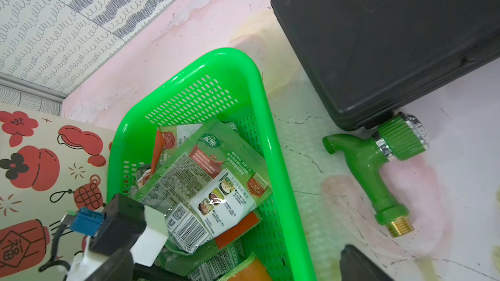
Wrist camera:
Does moving the green tap fitting to the image centre require decreasing its x-coordinate?
A) yes
B) no
Answer: A)
Is the green tap fitting's pixel x-coordinate greater than half the image width?
A) yes
B) no
Answer: A)
